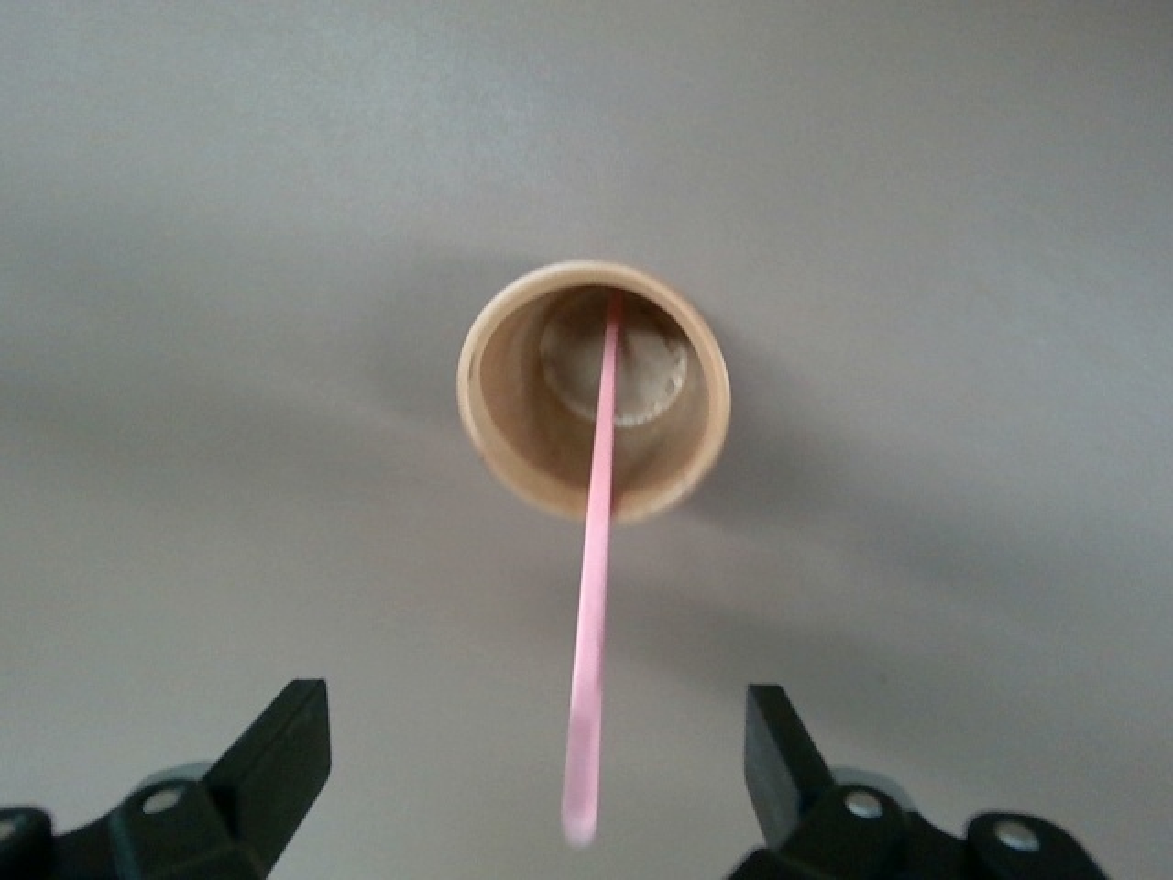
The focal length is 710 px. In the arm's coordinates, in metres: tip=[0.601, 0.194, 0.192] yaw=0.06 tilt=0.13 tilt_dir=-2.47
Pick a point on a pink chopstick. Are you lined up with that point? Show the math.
Pink chopstick: at (583, 732)
Spot straight below the gripper: (604, 493)
Error right in the picture ≈ 0.008 m, ignoring height (the point only appears left of the landing spot because of the viewpoint)
Error up in the picture ≈ -0.011 m
Picture right, in the arm's axes = (cos(yaw), sin(yaw)) = (cos(0.06), sin(0.06)) = (0.998, 0.060)
Picture up, in the arm's axes = (-sin(yaw), cos(yaw)) = (-0.060, 0.998)
Move = error right × picture right + error up × picture up = 0.008 × (0.998, 0.060) + (-0.011) × (-0.060, 0.998) = (0.009, -0.010) m
Goal = tip + move = (0.601, 0.194) + (0.009, -0.010) = (0.610, 0.184) m
Length of the move = √(0.009² + (-0.010)²) = 0.013 m
Lined up (within 0.02 m)? 0.013 < 0.02, so yes
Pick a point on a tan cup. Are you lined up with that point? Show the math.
Tan cup: at (526, 380)
Spot straight below the gripper: (604, 493)
Error right in the picture ≈ -0.026 m
Error up in the picture ≈ 0.062 m
Picture right, in the arm's axes = (cos(yaw), sin(yaw)) = (cos(0.06), sin(0.06)) = (0.998, 0.060)
Picture up, in the arm's axes = (-sin(yaw), cos(yaw)) = (-0.060, 0.998)
Move = error right × picture right + error up × picture up = -0.026 × (0.998, 0.060) + 0.062 × (-0.060, 0.998) = (-0.030, 0.060) m
Goal = tip + move = (0.601, 0.194) + (-0.030, 0.060) = (0.571, 0.254) m
Length of the move = √((-0.030)² + 0.060²) = 0.067 m
Lined up (within 0.02 m)? 0.067 ≥ 0.02, so no
